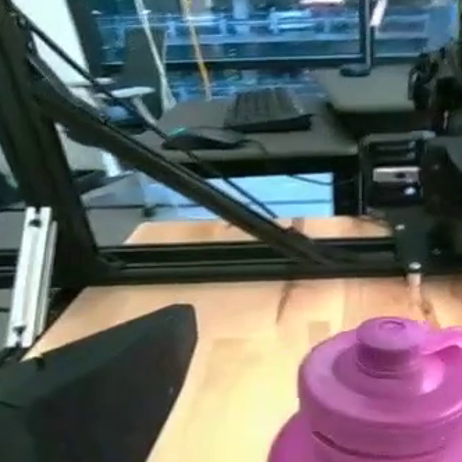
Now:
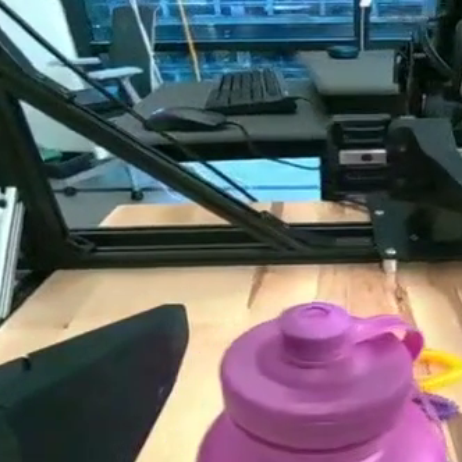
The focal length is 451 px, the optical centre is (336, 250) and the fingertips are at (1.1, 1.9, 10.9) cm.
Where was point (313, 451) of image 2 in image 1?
[384, 459]
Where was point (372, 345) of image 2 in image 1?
[440, 356]
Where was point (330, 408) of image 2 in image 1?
[404, 416]
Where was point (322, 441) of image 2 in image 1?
[393, 450]
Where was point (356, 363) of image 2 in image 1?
[428, 374]
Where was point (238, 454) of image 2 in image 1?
out of view
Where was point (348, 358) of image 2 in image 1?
[421, 368]
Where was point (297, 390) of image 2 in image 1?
[373, 399]
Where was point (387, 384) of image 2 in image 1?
[458, 394]
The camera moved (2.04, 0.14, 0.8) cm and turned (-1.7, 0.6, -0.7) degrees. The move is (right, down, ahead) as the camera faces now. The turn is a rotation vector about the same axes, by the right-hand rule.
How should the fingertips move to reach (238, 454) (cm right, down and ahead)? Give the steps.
Same point in image 1: out of view, so can't triangulate
Depth by eye ≈ 12.1 cm
Right of the camera = (x − centre x) × depth ÷ focal length = (238 − 336) × 12.1 ÷ 451 = -2.6 cm
Down from the camera = (y − centre y) × depth ÷ focal length = (454 − 250) × 12.1 ÷ 451 = 5.5 cm
From the fingertips = (right, down, depth) − fingertips = (-2.6, 5.5, 12.1) − (1.1, 1.9, 10.9) = (-3.7, 3.6, 1.2) cm
Between the fingers? no
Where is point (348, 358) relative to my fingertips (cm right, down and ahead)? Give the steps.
Same point in image 1: (421, 368)
Lens distortion: small
Corrected for the turn = (421, 368) rotated by (1.7, -0.6, 0.7) degrees = (414, 355)
Shift in x = 414 − 348 = 66 px
Pixels from centre = 414 − 336 = 78 px
Depth = (focal length × move right − pixels from centre × move ahead) ÷ shift = (451 × 2.04 − 78 × 0.8) ÷ 66 = (920.04 − 62.4) ÷ 66 = 857.64 ÷ 66 = 13.0 cm
Right of the camera = (x − centre x) × depth ÷ focal length = (348 − 336) × 13.0 ÷ 451 = 0.3 cm
Down from the camera = (y − centre y) × depth ÷ focal length = (358 − 250) × 13.0 ÷ 451 = 3.1 cm
From the fingertips = (right, down, depth) − fingertips = (0.3, 3.1, 13.0) − (1.1, 1.9, 10.9) = (-0.8, 1.2, 2.1) cm
Between the fingers? no
